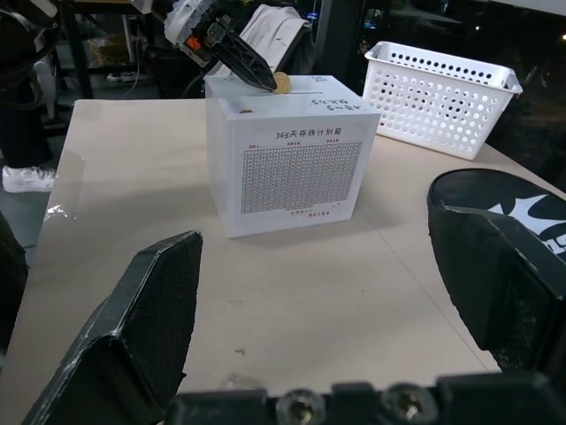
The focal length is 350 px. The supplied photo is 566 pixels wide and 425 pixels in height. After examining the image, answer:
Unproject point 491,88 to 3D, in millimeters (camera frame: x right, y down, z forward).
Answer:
(336, -195, 550)

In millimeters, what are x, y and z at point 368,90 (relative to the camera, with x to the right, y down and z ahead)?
(155, -211, 609)

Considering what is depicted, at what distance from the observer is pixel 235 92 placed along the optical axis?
0.363 metres

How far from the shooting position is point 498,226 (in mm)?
74

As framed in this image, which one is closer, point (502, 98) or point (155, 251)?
point (155, 251)

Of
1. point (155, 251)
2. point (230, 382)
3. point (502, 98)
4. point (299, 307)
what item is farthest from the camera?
point (502, 98)

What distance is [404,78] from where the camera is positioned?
577 millimetres

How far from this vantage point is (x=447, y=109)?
58.4 cm

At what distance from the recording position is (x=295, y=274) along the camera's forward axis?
0.383 meters

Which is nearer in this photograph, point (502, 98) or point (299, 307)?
point (299, 307)

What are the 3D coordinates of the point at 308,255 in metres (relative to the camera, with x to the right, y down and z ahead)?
(0.034, 0.051, 0.408)

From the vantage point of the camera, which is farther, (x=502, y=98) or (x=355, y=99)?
(x=502, y=98)

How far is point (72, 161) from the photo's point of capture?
481 mm

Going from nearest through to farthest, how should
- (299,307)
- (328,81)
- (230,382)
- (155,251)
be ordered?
(155,251) → (230,382) → (299,307) → (328,81)

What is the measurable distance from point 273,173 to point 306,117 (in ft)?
0.208

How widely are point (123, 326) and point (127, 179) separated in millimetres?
448

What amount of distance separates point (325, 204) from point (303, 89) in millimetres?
133

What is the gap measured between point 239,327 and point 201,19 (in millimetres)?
280

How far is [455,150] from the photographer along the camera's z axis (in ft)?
2.028

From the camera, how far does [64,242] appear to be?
36.7cm

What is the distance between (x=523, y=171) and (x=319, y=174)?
1.634 ft

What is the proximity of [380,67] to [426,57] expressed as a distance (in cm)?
16.5

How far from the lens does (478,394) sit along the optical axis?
49mm
